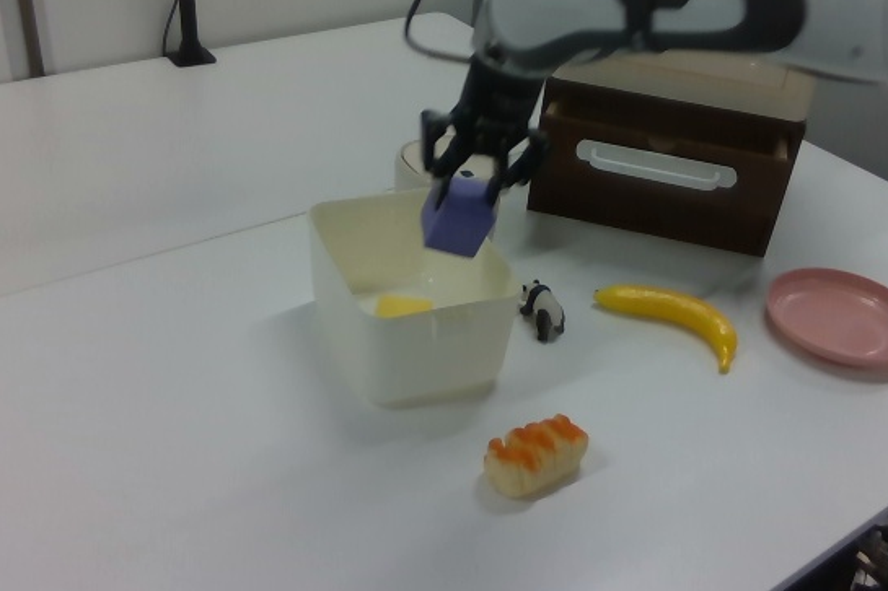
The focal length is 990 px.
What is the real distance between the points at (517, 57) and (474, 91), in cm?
15.7
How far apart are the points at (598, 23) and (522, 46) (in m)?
0.07
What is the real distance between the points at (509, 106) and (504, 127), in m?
0.05
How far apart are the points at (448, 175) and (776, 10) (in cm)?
42.6
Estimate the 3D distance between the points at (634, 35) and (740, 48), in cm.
7.9
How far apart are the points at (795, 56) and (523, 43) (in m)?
0.21
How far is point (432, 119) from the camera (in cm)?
97.7
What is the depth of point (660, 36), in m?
0.71
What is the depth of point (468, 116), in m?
0.98
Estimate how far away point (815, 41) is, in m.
0.67
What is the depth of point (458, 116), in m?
0.98
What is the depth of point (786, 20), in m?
0.66
